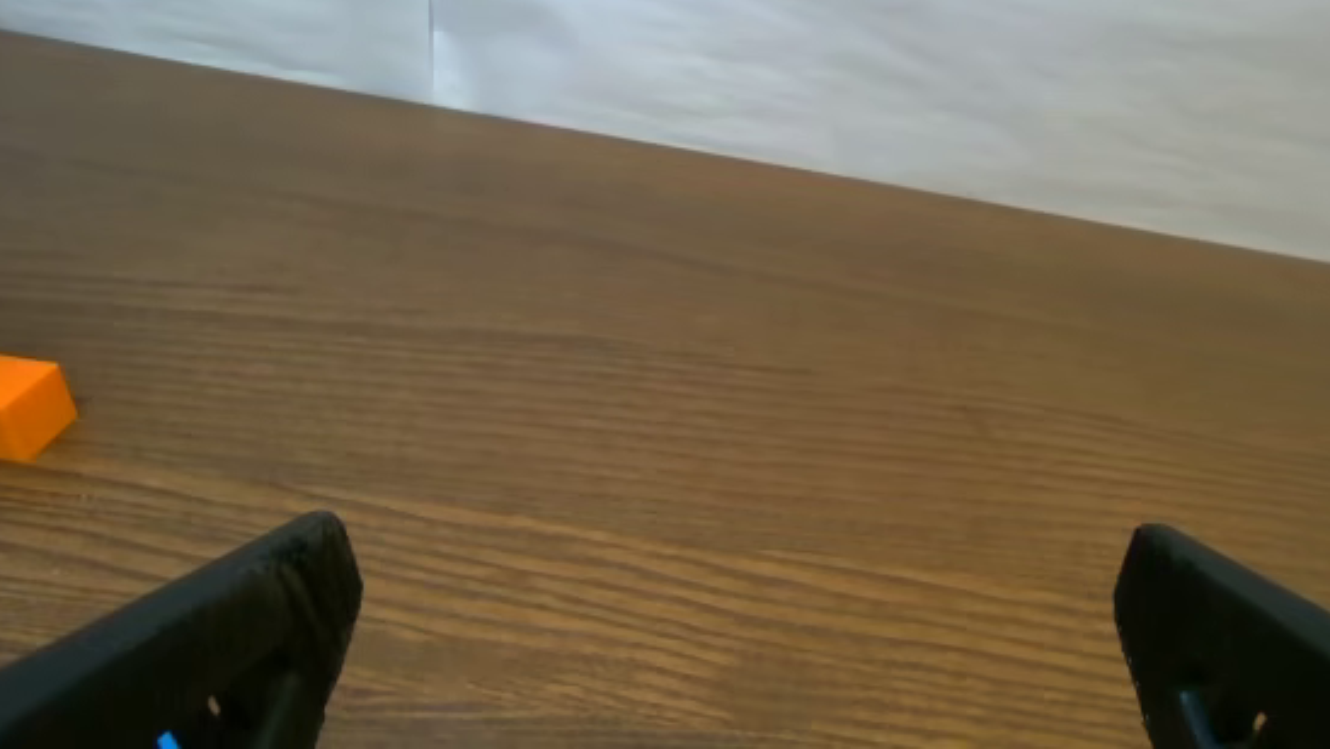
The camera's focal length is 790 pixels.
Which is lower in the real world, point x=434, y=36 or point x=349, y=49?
point x=349, y=49
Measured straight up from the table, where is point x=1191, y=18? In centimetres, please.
16.4 cm
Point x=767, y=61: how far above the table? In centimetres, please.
7.9 cm
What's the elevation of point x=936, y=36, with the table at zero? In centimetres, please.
11.9 cm
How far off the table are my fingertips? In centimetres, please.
16.7 cm
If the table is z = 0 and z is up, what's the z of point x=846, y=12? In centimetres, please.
12.3 cm
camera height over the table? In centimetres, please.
24.5 cm
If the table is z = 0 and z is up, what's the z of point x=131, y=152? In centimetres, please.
0.0 cm
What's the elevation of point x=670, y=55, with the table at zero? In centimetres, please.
7.0 cm
